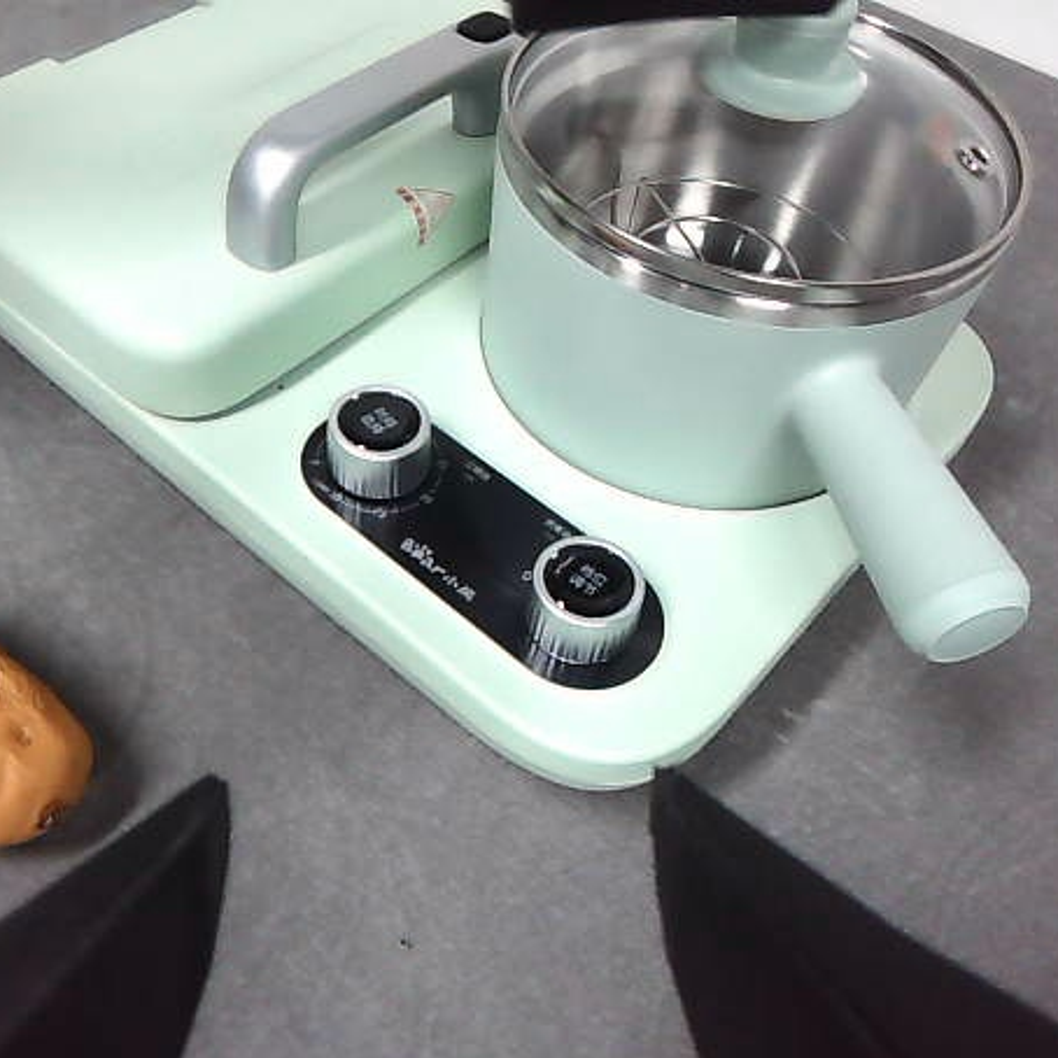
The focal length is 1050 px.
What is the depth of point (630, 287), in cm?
29.2
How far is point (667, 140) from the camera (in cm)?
34.8
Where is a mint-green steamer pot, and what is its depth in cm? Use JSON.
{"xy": [681, 320], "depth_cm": 28.9}
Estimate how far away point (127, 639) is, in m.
0.37
